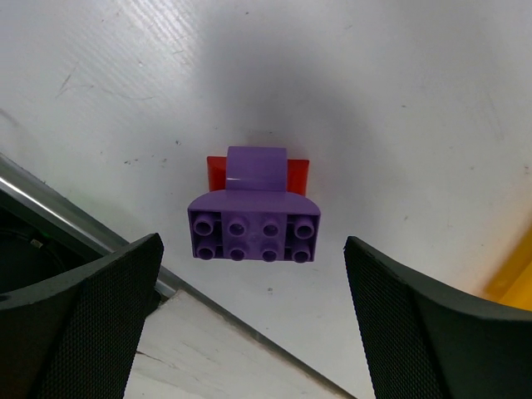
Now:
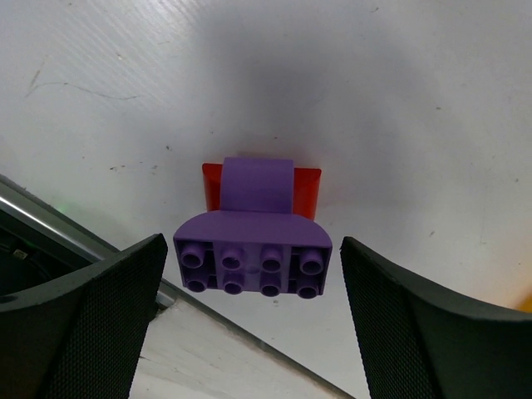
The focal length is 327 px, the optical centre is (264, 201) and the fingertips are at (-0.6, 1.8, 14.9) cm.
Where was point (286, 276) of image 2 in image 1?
[282, 243]
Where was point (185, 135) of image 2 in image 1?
[193, 130]
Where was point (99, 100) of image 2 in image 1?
[120, 101]
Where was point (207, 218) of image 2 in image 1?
[215, 194]
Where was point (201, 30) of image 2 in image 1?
[209, 42]
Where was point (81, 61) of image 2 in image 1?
[107, 67]
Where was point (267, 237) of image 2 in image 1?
[267, 208]
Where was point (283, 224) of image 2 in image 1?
[280, 198]
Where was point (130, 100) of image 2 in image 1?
[147, 100]
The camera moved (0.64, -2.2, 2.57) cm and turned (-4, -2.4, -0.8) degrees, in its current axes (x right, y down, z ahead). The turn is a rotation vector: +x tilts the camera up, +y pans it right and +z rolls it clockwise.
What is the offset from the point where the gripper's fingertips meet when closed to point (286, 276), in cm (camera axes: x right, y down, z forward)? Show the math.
Same point in image 1: (282, 243)
Lens distortion: small
Without the rotation = (282, 243) rotated by (4, 2.4, 0.8) degrees = (295, 220)
Disparity in y = 220 - 276 = -56 px
Pixels from centre = 220 - 201 = 19 px
Depth = (focal length * move down - pixels from centre * move ahead) / disparity = (327 * (-2.2) - 19 * 2.57) / (-56) = (-719.4 - 48.83) / (-56) = -768.23 / (-56) = 13.7 cm
Right of the camera = (x - centre x) * depth / focal length = (286 - 264) * 13.7 / 327 = 0.9 cm
Down from the camera = (y - centre y) * depth / focal length = (276 - 201) * 13.7 / 327 = 3.1 cm
Offset = (right, down, depth) - fingertips = (0.9, 3.1, 13.7) - (-0.6, 1.8, 14.9) = (1.5, 1.3, -1.2) cm
Would the fingertips close on that exact spot? yes
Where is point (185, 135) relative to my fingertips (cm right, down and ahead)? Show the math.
Same point in image 1: (193, 130)
Lens distortion: small
Without the rotation = (193, 130) rotated by (4, 2.4, 0.8) degrees = (207, 105)
Disparity in y = 105 - 135 = -30 px
Pixels from centre = 105 - 201 = -96 px
Depth = (focal length * move down - pixels from centre * move ahead) / disparity = (327 * (-2.2) - (-96) * 2.57) / (-30) = (-719.4 - (-246.72)) / (-30) = -472.68 / (-30) = 15.8 cm
Right of the camera = (x - centre x) * depth / focal length = (185 - 264) * 15.8 / 327 = -3.8 cm
Down from the camera = (y - centre y) * depth / focal length = (135 - 201) * 15.8 / 327 = -3.2 cm
Offset = (right, down, depth) - fingertips = (-3.8, -3.2, 15.8) - (-0.6, 1.8, 14.9) = (-3.2, -5.0, 0.9) cm
Would the fingertips close on that exact spot? no
